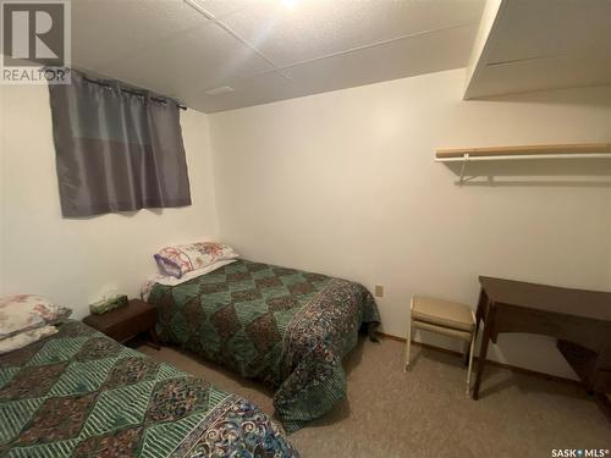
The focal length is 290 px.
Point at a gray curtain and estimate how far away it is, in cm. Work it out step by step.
Position in the image: (116, 148)
Endpoints: (49, 86), (181, 205)
Size in the image = sqrt((181 - 49)^2 + (205 - 86)^2) = 178 px
Actual size: about 121.0 cm
Depth = focal length * actual size / size in the image = 290 * 121.0 / 178 = 197.1 cm
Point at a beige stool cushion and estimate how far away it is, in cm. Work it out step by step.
Position in the image: (442, 313)
Endpoints: (412, 305), (474, 323)
Size in the image = sqrt((474 - 412)^2 + (323 - 305)^2) = 65 px
Actual size: about 39.4 cm
Depth = focal length * actual size / size in the image = 290 * 39.4 / 65 = 175.8 cm
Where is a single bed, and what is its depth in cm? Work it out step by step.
Position in the image: (270, 330)
Endpoints: (150, 293), (346, 352)
Size in the image = sqrt((346 - 150)^2 + (352 - 293)^2) = 205 px
Actual size: about 124.7 cm
Depth = focal length * actual size / size in the image = 290 * 124.7 / 205 = 176.4 cm
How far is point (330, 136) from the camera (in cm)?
219.6
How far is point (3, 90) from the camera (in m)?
1.58
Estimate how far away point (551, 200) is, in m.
1.68
